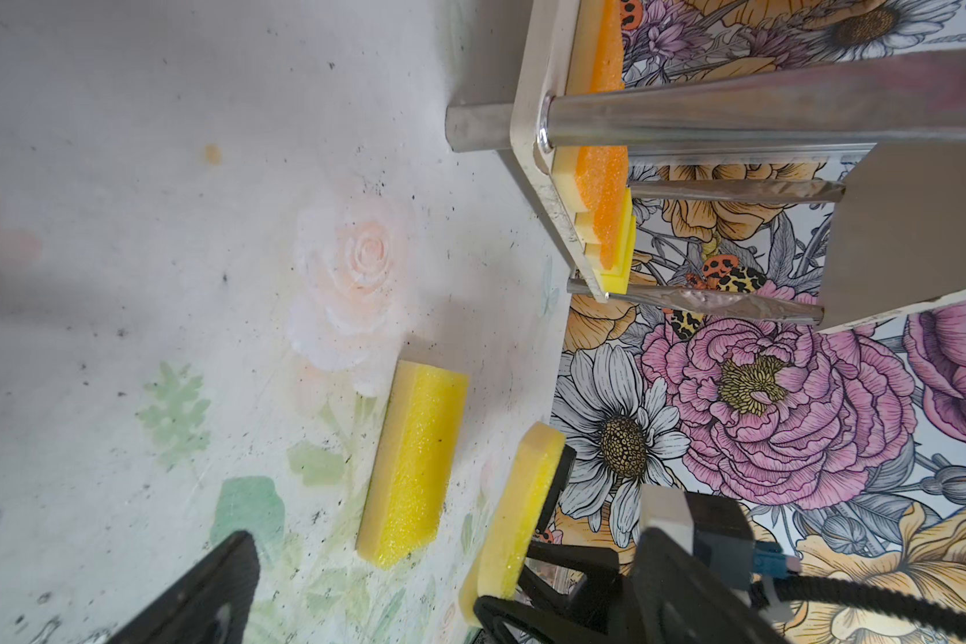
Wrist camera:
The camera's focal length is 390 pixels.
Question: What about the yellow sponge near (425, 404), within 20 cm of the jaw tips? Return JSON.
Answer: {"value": true}

